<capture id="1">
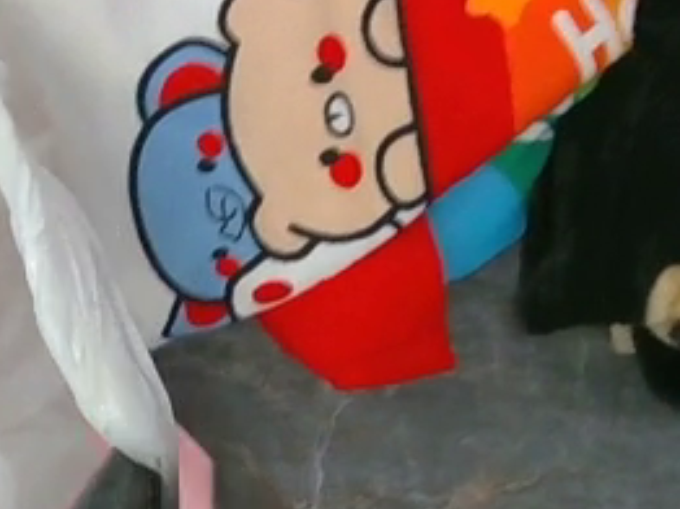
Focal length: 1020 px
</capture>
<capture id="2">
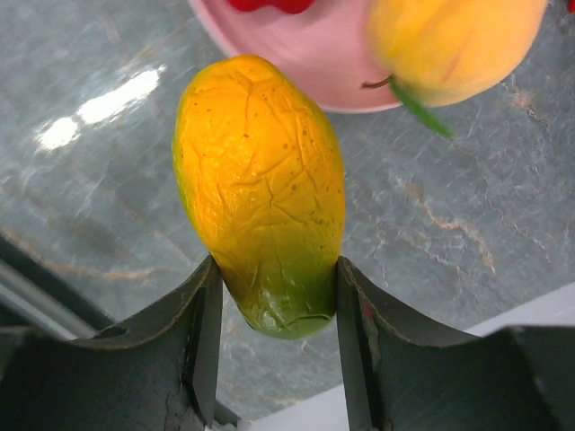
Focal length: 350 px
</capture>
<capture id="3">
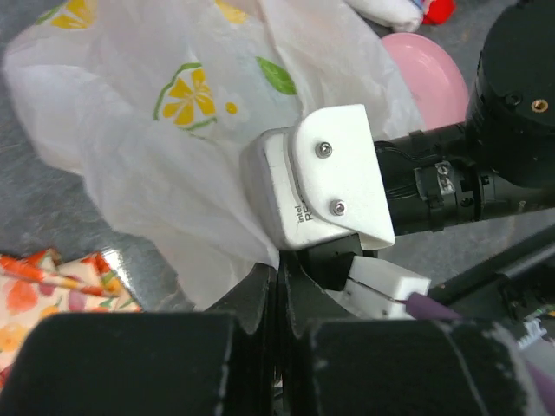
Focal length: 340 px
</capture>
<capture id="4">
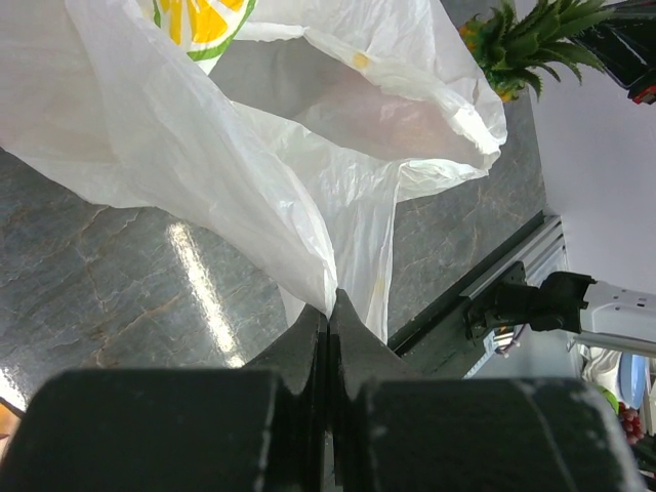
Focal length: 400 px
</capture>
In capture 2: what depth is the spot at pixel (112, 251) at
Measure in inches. Estimated at 10.3 inches.
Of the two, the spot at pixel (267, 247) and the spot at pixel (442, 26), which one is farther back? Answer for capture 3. My answer is the spot at pixel (442, 26).
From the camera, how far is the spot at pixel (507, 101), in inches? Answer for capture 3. Its depth is about 4.3 inches.
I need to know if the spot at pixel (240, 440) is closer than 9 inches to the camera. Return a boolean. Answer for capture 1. False
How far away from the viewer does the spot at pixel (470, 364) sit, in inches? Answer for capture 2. Roughly 1.8 inches.
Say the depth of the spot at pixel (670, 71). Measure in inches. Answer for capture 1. The depth is 14.8 inches.
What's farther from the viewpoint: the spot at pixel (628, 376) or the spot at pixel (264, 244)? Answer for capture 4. The spot at pixel (628, 376) lies farther out.
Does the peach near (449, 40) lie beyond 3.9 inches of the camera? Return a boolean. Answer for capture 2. True
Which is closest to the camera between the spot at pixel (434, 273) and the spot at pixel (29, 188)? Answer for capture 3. The spot at pixel (29, 188), by the look of it.
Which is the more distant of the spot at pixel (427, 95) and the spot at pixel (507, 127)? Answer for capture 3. The spot at pixel (427, 95) is further away.
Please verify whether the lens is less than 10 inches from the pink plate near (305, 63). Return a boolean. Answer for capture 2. True
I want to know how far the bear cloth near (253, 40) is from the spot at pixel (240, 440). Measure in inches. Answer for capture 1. ~5.7 inches
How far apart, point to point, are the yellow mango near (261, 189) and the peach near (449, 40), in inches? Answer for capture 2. About 4.2 inches apart.
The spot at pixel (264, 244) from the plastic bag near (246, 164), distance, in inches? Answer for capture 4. The distance is about 1.0 inches.
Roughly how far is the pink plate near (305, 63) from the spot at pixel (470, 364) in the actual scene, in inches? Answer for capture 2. ~7.5 inches
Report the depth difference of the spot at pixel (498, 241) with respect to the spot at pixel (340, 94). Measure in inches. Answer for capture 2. By about 5.3 inches.
